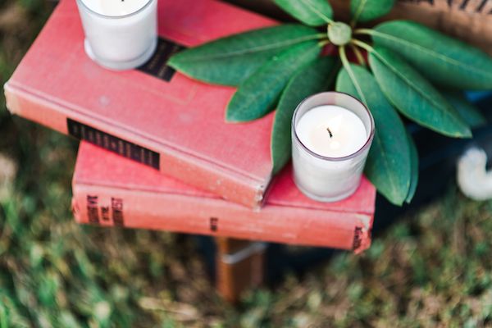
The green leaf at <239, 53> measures 1.2 inches across.
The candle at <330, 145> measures 2.0 inches across.
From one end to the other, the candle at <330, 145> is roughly 2.9 inches.
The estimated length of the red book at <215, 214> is 8.4 inches.
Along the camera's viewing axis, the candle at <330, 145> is 27.8 inches out.
